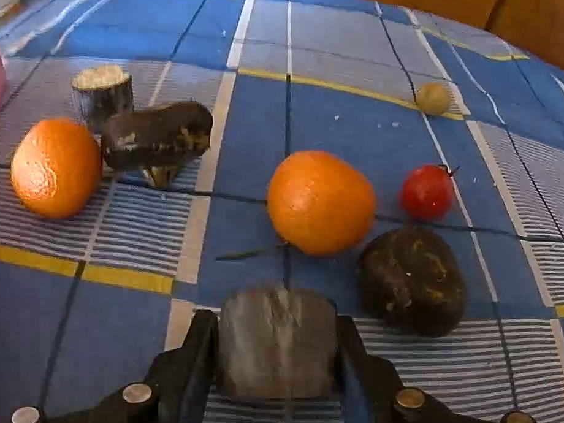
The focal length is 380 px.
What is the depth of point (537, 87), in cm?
31.4
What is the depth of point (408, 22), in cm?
33.8
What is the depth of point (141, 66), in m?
0.217
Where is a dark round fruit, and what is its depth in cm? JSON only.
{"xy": [411, 278], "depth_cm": 12.1}
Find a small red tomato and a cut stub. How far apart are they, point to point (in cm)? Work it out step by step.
Small red tomato: pixel (425, 192), depth ≈ 16.1 cm
Cut stub: pixel (101, 89), depth ≈ 16.1 cm
Offset across the image ≈ 16.1 cm
Depth offset = 16.1 - 16.1 = 0.0 cm
Distance = √(offset across the image² + depth offset²) = √(16.1² + 0.0²) = 16.1 cm
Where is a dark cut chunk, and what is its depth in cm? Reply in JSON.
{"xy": [278, 352], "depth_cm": 8.9}
